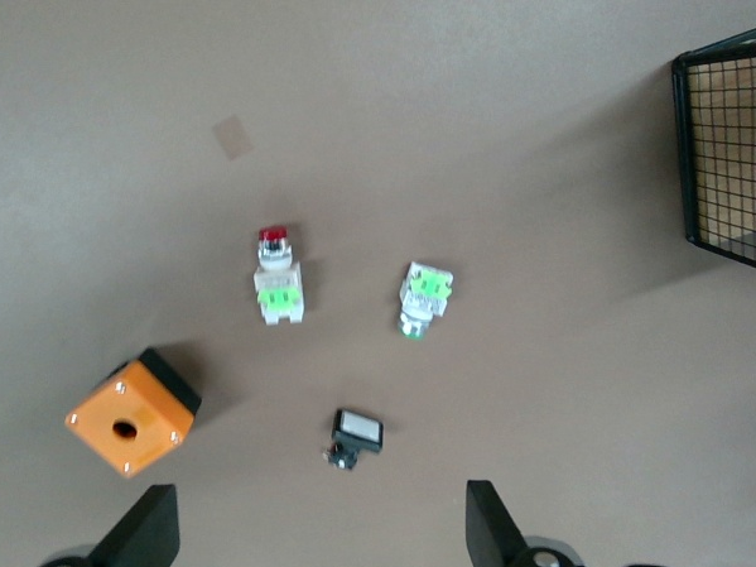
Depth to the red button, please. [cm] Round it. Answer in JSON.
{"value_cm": 41}
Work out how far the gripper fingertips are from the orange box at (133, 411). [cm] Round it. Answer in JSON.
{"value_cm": 31}
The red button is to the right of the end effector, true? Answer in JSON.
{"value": false}
